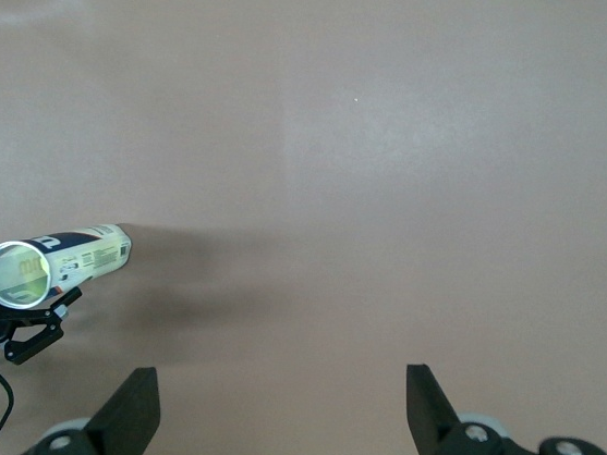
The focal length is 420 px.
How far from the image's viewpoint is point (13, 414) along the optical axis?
2.303 ft

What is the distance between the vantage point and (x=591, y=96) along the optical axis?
60.6cm

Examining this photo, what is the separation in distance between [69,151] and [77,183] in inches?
1.93

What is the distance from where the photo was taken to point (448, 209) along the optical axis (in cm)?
63.5

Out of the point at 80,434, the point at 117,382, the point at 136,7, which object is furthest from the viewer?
the point at 117,382

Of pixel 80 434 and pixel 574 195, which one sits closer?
pixel 80 434

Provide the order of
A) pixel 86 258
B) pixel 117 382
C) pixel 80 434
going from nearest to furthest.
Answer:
1. pixel 80 434
2. pixel 86 258
3. pixel 117 382

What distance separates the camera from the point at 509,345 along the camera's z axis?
659mm

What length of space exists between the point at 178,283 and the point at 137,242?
8.9 centimetres

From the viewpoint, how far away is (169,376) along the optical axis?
685 millimetres

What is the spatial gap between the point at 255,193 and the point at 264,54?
204 mm

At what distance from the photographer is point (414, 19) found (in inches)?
23.65

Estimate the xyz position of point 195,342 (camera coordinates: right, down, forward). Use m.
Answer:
(-0.171, 0.183, 0.676)

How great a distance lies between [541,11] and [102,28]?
2.099 feet

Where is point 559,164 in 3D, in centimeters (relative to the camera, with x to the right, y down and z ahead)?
(38.5, -9.4, 62.0)

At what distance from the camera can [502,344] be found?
659mm

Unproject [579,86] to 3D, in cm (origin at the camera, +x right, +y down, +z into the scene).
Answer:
(40.6, -20.8, 60.5)

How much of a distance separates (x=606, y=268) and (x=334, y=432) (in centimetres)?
50.0

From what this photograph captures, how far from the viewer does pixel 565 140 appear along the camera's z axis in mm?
616

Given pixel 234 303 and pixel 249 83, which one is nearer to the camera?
pixel 249 83

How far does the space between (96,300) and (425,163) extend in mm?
555

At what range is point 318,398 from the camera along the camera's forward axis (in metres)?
0.681

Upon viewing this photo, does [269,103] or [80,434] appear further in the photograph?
[269,103]
